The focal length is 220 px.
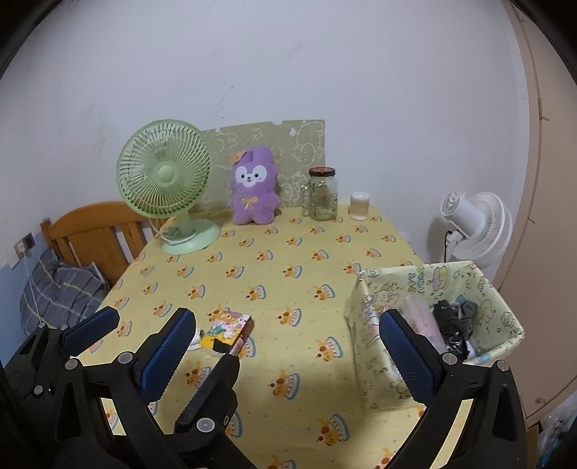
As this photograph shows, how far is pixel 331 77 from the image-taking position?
50.1cm

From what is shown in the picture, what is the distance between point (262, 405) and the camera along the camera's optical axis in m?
0.212

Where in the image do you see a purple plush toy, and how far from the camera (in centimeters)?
(254, 187), 58.1 centimeters

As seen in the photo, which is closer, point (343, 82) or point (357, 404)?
point (357, 404)

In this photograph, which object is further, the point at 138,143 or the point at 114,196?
the point at 114,196

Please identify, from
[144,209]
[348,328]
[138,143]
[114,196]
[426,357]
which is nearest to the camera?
[426,357]

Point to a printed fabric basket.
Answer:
[371,299]

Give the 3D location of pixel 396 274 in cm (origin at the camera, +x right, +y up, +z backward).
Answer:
(13.9, -3.5, -25.5)

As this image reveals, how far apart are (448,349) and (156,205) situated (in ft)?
1.809

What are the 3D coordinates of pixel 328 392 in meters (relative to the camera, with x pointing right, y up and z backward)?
(0.050, -0.173, -0.221)

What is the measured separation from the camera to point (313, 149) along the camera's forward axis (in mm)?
624

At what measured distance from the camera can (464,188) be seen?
0.658 meters

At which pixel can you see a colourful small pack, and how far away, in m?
[229, 330], 0.287 m

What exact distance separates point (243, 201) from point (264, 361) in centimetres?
43.8

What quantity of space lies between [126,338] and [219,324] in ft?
0.625

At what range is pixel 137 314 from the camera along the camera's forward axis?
0.338 metres

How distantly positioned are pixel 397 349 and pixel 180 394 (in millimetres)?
271

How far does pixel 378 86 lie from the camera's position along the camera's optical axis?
0.506m

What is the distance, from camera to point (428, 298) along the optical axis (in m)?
0.272

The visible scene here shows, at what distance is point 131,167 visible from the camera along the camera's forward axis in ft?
1.132
